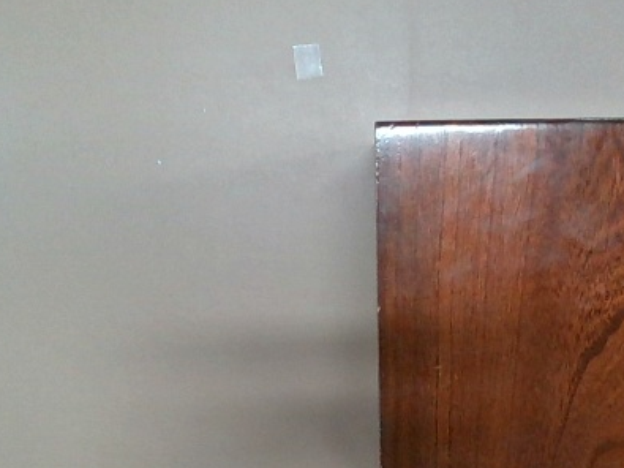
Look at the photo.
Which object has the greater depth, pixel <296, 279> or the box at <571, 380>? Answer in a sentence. Pixel <296, 279> is further away.
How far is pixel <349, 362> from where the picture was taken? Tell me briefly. Estimated at 58.9 cm.
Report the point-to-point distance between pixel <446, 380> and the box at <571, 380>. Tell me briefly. About 7.9 cm apart.
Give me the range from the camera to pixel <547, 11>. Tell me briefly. Estimated at 55.3 cm.
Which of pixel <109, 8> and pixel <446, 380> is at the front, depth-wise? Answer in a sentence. Pixel <446, 380> is the nearer one.
